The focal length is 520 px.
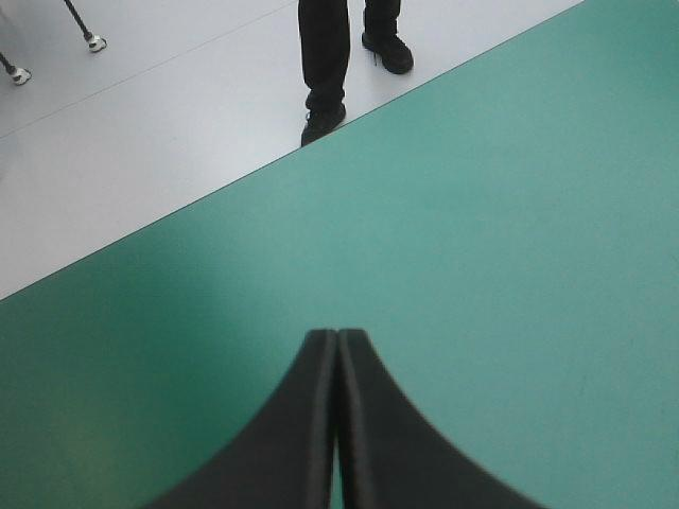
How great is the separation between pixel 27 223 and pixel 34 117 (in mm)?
628

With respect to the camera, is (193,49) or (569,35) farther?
(193,49)

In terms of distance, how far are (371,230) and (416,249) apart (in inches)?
2.41

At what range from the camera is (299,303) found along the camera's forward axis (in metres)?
0.592

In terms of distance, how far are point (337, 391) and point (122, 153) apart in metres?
2.144

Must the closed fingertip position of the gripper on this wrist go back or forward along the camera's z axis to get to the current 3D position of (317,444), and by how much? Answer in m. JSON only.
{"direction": "back", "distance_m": 0.047}

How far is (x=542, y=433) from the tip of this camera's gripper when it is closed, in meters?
0.418

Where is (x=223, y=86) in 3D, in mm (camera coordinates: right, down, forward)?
(-467, -595, 2199)

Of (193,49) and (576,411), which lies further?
(193,49)

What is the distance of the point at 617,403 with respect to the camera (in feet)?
1.551

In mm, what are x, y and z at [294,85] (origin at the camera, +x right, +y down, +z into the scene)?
(-165, -581, 2129)

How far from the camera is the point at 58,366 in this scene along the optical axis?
0.596 m

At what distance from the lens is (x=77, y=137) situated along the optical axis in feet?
7.064

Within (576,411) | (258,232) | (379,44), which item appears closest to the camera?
(576,411)

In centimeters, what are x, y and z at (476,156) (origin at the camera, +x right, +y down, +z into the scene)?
(18.3, -9.3, 67.8)

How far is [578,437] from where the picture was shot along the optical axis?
460 millimetres

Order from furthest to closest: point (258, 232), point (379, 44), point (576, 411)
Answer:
point (379, 44)
point (258, 232)
point (576, 411)

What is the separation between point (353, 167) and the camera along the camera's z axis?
0.704 meters

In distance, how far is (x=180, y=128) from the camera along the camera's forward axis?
2084 mm

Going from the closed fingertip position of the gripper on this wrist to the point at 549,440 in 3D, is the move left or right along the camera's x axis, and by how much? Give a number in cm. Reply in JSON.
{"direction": "right", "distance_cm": 18.5}

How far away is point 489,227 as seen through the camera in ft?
2.000

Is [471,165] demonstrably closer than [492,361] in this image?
No

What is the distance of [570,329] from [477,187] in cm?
20.6

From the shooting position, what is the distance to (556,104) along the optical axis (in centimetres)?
70.7

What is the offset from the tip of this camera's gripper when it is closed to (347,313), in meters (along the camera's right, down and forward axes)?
(0.012, 0.062, 0.454)

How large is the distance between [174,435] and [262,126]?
1.609 m

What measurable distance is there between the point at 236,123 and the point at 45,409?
5.259 ft
